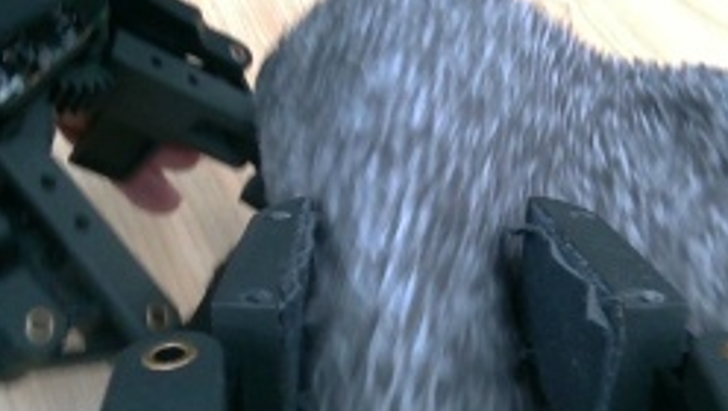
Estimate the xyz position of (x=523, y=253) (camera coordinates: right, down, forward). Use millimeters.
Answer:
(25, 8, 99)

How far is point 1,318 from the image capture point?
0.108 meters

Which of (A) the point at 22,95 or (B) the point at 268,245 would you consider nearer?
(B) the point at 268,245

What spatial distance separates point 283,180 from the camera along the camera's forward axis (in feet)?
0.449

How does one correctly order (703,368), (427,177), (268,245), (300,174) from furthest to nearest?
1. (300,174)
2. (427,177)
3. (268,245)
4. (703,368)

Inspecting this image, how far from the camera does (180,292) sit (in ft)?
0.797

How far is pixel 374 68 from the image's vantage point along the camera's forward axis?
136 millimetres

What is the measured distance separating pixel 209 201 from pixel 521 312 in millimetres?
185

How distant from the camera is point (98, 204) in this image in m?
0.265

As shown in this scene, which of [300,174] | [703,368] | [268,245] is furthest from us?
[300,174]

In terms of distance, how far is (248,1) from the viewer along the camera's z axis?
0.313m

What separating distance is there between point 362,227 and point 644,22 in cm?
23.4

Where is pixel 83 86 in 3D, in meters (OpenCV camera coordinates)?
(-0.064, -0.027, 0.147)

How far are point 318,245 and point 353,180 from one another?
0.021 metres

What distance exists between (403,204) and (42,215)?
0.225ft

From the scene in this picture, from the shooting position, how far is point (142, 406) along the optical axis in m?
0.059

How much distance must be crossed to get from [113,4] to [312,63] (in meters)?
0.056

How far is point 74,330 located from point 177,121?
0.066 meters

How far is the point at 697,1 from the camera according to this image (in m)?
0.290

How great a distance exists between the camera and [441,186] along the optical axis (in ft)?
0.371

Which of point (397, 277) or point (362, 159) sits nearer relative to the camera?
point (397, 277)

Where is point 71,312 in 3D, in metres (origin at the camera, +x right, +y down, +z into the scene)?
(-0.055, 0.020, 0.121)

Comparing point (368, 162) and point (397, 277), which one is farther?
point (368, 162)
